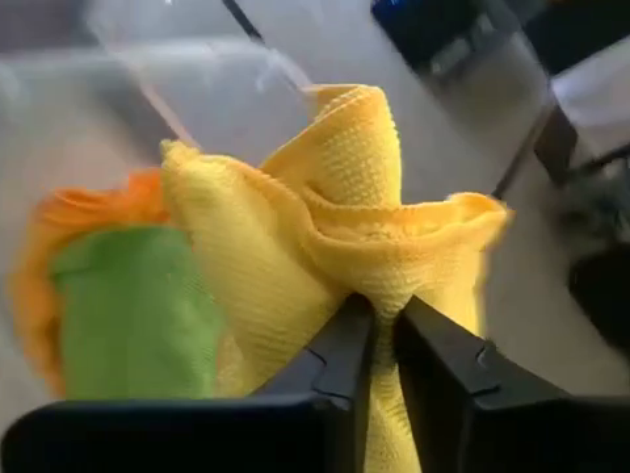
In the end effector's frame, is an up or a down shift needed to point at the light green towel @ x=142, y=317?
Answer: Shift down.
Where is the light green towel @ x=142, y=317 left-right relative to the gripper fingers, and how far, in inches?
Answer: 4.6in to the left, approximately.
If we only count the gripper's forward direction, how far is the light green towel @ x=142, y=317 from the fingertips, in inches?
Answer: About 4.0in.
